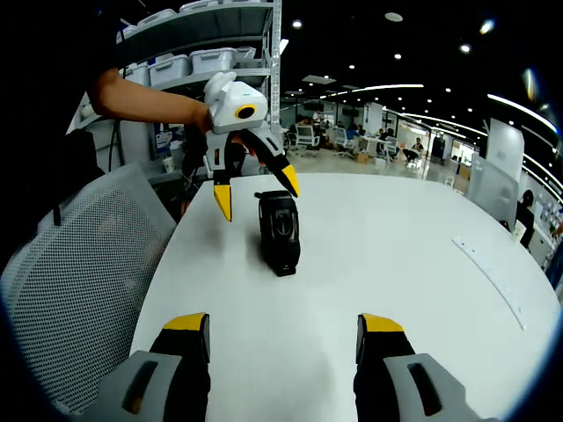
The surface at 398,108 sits 4.02 m from the camera.
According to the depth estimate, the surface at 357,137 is 4.18 m from the camera.
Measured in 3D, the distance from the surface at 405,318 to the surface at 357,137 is 4.96 m.
